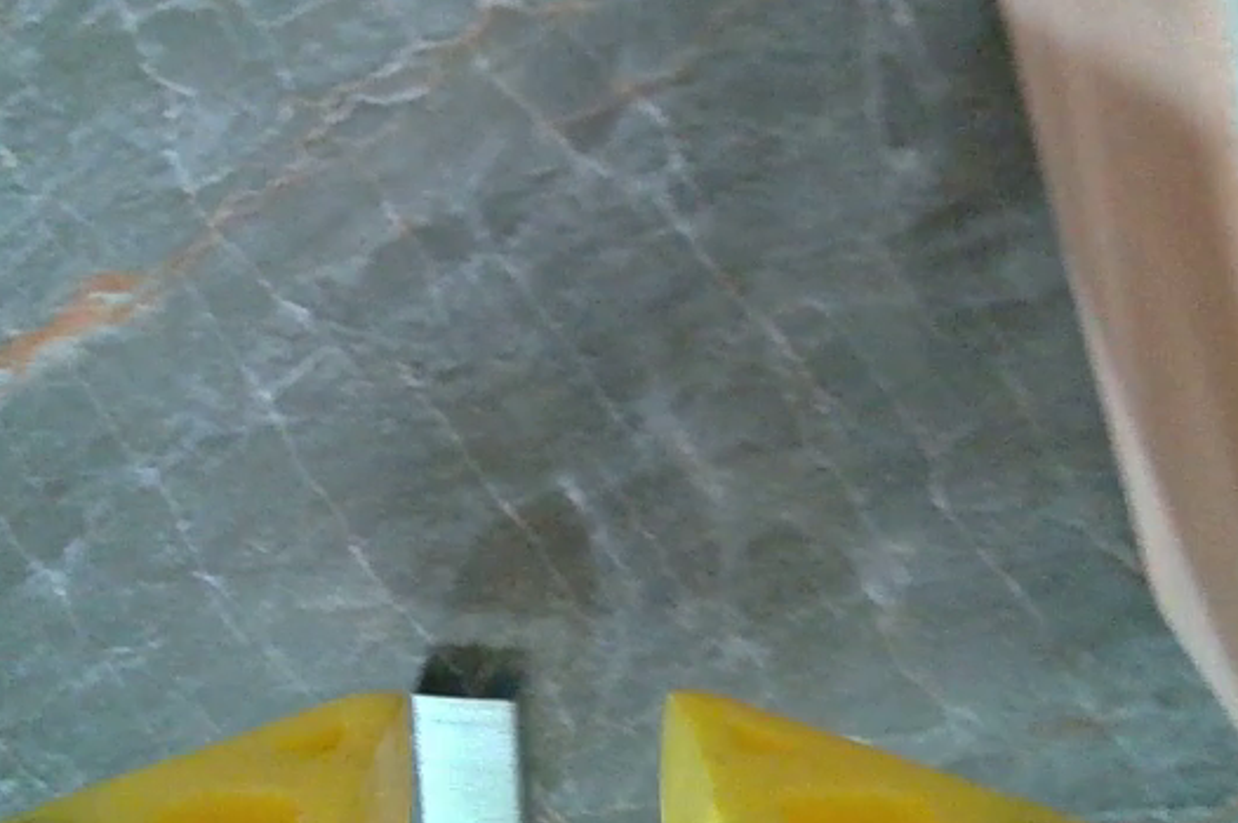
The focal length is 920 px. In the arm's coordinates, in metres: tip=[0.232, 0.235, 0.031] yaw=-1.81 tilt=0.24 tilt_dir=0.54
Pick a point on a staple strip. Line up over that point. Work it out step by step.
Staple strip: at (469, 779)
Where the gripper would land: (561, 647)
Error right in the picture: about -0.010 m
Error up in the picture: about -0.017 m
Picture right, in the arm's axes = (cos(yaw), sin(yaw)) = (cos(-1.81), sin(-1.81)) = (-0.237, -0.972)
Picture up, in the arm's axes = (-sin(yaw), cos(yaw)) = (0.972, -0.237)
Move = error right * picture right + error up * picture up = -0.010 * (-0.237, -0.972) + (-0.017) * (0.972, -0.237) = (-0.014, 0.014) m
New position = tip + move = (0.232, 0.235) + (-0.014, 0.014) = (0.218, 0.249) m
Length of the move = sqrt((-0.014)^2 + 0.014^2) = 0.01980 m
Lined up before the move (within 0.02 m)? 0.01980 < 0.02, so yes
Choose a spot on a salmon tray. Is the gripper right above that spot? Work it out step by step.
Salmon tray: at (1114, 233)
Where the gripper would land: (561, 647)
Error right in the picture: about 0.053 m
Error up in the picture: about 0.049 m
Picture right, in the arm's axes = (cos(yaw), sin(yaw)) = (cos(-1.81), sin(-1.81)) = (-0.237, -0.972)
Picture up, in the arm's axes = (-sin(yaw), cos(yaw)) = (0.972, -0.237)
Move = error right * picture right + error up * picture up = 0.053 * (-0.237, -0.972) + 0.049 * (0.972, -0.237) = (0.035, -0.063) m
New position = tip + move = (0.232, 0.235) + (0.035, -0.063) = (0.267, 0.172) m
Length of the move = sqrt(0.035^2 + (-0.063)^2) = 0.072 m
Lined up (within 0.02 m)? 0.072 >= 0.02, so no
